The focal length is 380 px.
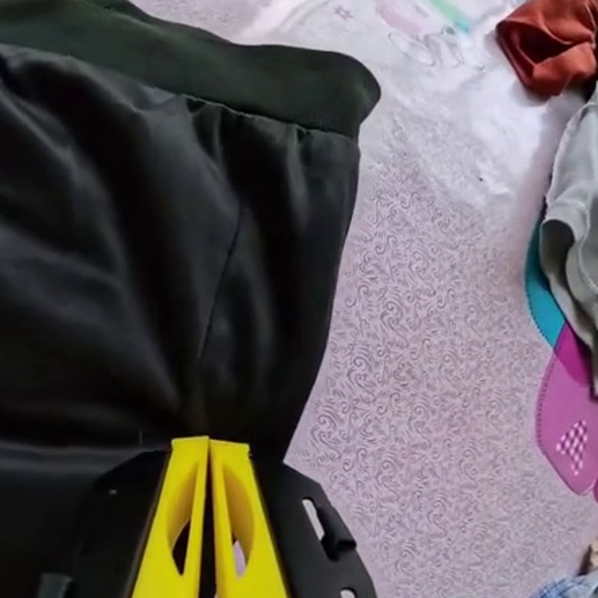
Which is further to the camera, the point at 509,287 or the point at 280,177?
the point at 509,287

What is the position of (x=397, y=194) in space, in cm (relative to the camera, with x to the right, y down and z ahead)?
(5.6, -6.1, 22.1)

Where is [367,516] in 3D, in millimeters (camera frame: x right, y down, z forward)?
(42, 111, 181)

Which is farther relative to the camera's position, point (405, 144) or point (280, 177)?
point (405, 144)

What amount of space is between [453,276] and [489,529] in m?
0.159

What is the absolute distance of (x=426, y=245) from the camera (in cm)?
22.0

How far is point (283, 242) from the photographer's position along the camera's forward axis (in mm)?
167

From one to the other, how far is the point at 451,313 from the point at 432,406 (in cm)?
5.4

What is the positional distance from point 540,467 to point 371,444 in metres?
0.144

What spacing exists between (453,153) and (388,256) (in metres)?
0.096

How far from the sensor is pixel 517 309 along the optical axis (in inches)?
9.29

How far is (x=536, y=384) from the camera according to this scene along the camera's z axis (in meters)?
0.234

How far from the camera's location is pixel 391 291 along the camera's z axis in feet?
0.679

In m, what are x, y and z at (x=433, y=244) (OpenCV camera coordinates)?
(0.077, -0.035, 0.222)

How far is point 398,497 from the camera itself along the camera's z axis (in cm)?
18.9

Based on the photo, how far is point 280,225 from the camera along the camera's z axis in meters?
0.168

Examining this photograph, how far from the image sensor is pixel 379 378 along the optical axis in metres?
0.196

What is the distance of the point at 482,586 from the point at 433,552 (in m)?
0.064

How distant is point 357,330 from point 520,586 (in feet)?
0.775

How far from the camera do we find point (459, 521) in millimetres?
199

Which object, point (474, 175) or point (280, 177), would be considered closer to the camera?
point (280, 177)
